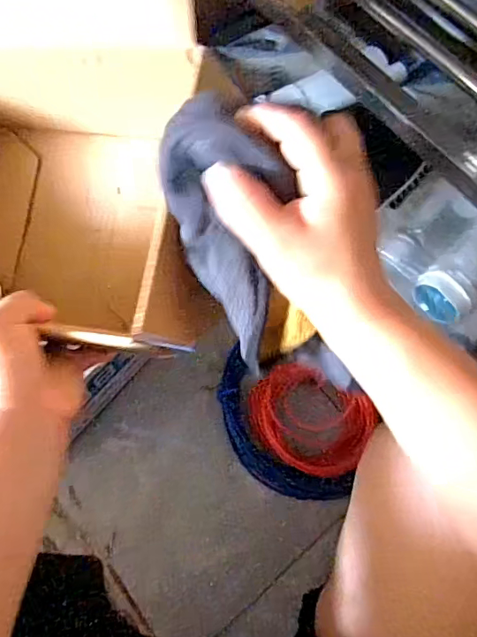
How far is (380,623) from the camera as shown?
1.177 feet

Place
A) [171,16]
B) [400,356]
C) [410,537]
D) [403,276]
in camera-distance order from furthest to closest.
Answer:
1. [403,276]
2. [171,16]
3. [410,537]
4. [400,356]

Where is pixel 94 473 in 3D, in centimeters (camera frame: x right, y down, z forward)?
(-20.9, 22.2, 71.6)

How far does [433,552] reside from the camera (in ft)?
1.147

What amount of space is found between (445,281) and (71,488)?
0.581m

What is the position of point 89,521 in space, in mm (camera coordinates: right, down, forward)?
(-209, 283, 699)

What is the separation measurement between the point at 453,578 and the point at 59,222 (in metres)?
0.488

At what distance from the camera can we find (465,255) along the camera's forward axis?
0.655 meters

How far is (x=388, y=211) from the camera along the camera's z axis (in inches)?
27.68

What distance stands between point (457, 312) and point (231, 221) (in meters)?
0.481

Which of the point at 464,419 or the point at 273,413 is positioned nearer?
the point at 464,419

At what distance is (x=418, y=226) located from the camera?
2.246ft

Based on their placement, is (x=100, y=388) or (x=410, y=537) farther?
(x=100, y=388)

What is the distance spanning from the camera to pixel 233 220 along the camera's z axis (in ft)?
0.841

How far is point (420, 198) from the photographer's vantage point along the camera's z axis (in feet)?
2.223

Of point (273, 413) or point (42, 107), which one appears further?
point (273, 413)

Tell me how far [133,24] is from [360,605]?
59.8 cm

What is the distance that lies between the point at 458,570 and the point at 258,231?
0.263 m

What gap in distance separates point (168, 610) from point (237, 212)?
63.4 centimetres

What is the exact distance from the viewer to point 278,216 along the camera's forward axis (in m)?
0.256

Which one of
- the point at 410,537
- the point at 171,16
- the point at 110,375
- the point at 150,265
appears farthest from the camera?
the point at 110,375

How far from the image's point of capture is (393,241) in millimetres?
702

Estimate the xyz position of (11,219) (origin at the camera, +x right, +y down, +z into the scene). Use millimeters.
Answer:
(-248, -109, 531)
